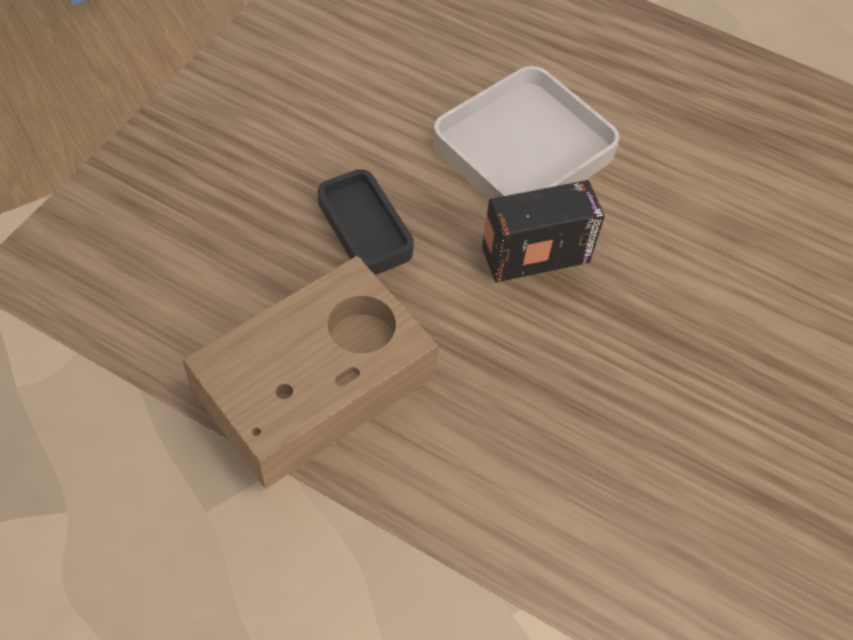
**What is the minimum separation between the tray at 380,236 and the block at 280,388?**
1.0 cm

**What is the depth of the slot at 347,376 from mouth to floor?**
0.6 cm

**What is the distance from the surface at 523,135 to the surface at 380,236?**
12.6 cm

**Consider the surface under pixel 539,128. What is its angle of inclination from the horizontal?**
0 degrees

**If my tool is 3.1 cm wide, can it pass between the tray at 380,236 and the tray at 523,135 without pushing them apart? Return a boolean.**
true

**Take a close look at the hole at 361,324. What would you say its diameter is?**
3.7 cm

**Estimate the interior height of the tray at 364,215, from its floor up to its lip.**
0.8 cm

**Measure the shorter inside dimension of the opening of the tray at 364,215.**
2.9 cm

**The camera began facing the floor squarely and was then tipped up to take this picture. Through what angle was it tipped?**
33 degrees

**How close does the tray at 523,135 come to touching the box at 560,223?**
1.5 cm

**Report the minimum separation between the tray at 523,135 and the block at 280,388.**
10.6 cm

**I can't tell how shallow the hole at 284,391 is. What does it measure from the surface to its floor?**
1.0 cm

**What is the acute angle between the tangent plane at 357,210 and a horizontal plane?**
0 degrees

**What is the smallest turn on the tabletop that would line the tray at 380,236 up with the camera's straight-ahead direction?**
32 degrees

